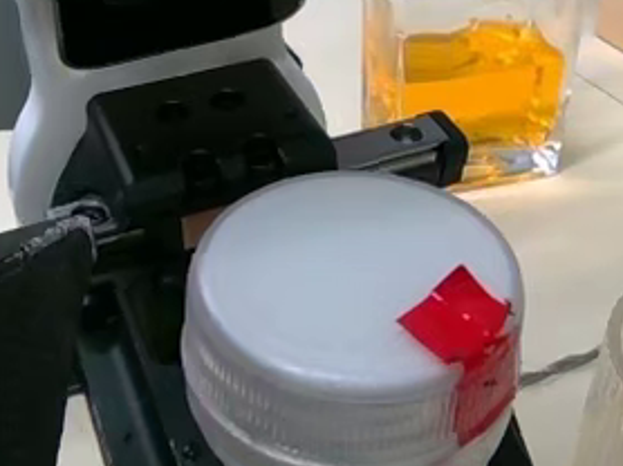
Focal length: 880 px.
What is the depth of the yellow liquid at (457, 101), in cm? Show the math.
Real size ~ 9.0 cm
Opposite edges: (366, 101), (561, 101)
Size in the image = 561 - 366 = 195 px
Depth = focal length * real size / size in the image = 880 * 9.0 / 195 = 40.6 cm
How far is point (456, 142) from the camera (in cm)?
18.4
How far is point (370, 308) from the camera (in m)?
0.092
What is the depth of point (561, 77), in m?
0.399
